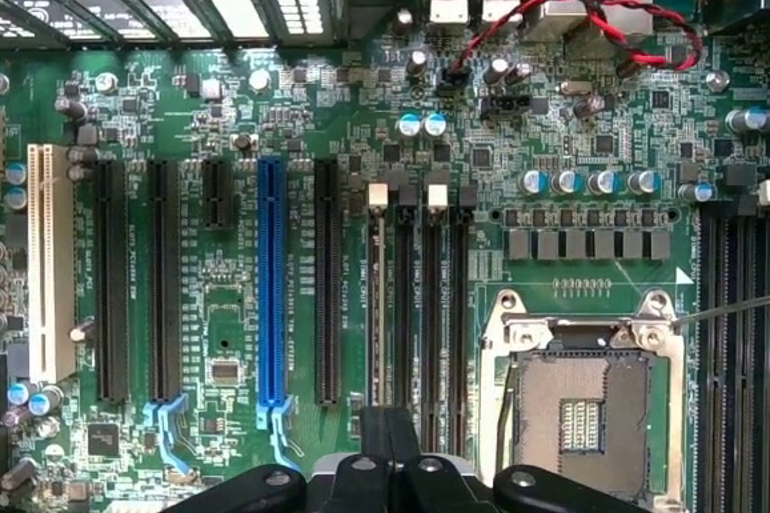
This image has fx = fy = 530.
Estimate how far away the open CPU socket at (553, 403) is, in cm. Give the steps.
Real span ≈ 7.7 cm
Opposite edges: (478, 403), (682, 403)
Span in pixels = 682 - 478 = 204 px
Distance from the camera = focal length · real span / span in pixels = 530 · 7.7 / 204 = 20.0 cm
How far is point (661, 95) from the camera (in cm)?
19.4
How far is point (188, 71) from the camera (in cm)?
19.8
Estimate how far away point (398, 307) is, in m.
0.197
